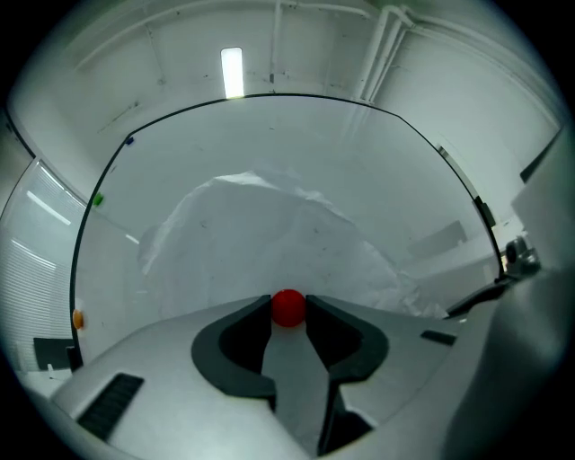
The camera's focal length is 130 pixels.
Looking at the point at (x=291, y=194) and the round red magnet at (x=289, y=308), the one further back is the point at (x=291, y=194).
The depth of the point at (x=225, y=218) is thirteen centimetres.
Between the point at (x=394, y=230) and the point at (x=192, y=120), the one that lies farther from the camera is the point at (x=192, y=120).
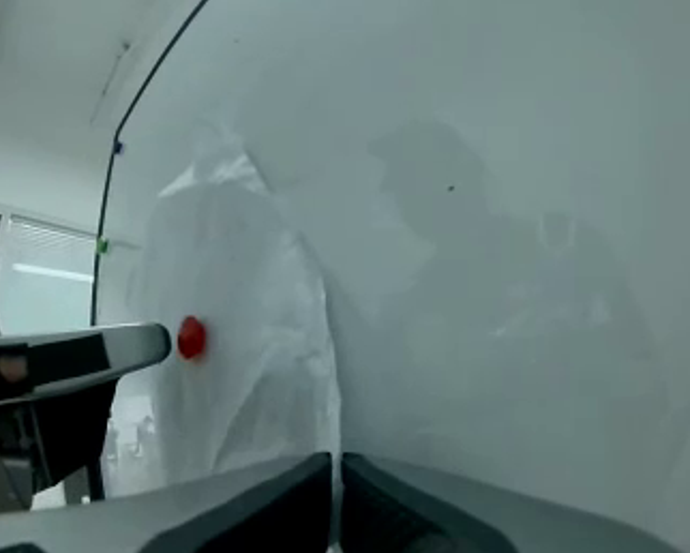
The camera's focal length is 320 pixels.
Looking at the point at (x=121, y=155) and the point at (x=168, y=406), the one further back is the point at (x=121, y=155).
The depth of the magnet at (x=196, y=339) is twenty centimetres.
Between the point at (x=191, y=380) and the point at (x=63, y=271), the one that lies farther from the camera is the point at (x=63, y=271).
